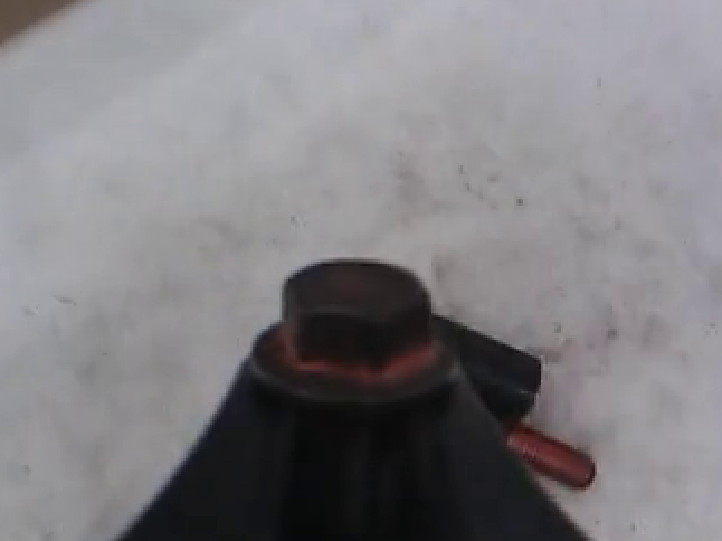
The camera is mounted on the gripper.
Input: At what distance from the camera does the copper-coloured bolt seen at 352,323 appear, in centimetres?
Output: Close to 11.9 centimetres.
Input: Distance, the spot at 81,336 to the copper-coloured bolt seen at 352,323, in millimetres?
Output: Approximately 199 millimetres.
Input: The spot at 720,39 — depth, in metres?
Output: Looks like 0.390 metres.
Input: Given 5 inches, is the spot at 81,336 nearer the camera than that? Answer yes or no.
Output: no
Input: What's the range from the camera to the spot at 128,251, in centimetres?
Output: Around 31.3 centimetres.
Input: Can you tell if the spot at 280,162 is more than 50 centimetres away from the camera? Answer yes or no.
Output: no
